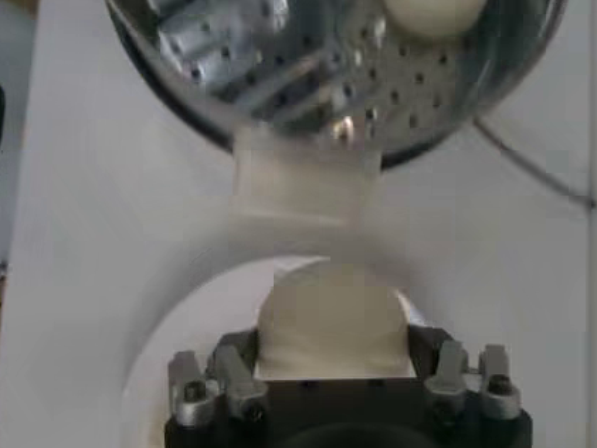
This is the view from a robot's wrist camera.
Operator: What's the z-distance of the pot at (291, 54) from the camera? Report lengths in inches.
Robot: Depth: 13.0 inches.
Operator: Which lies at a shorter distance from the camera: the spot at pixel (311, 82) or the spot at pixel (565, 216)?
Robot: I'd say the spot at pixel (311, 82).
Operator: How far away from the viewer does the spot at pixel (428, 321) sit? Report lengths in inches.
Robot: Estimated at 18.6 inches.
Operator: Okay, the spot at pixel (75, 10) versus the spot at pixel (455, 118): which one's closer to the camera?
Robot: The spot at pixel (455, 118).
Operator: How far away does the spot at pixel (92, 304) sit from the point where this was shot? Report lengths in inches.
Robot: 17.2 inches.
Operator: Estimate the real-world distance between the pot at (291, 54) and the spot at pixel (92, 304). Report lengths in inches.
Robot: approx 11.3 inches
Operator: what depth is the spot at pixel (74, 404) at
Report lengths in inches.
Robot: 16.7 inches or so.
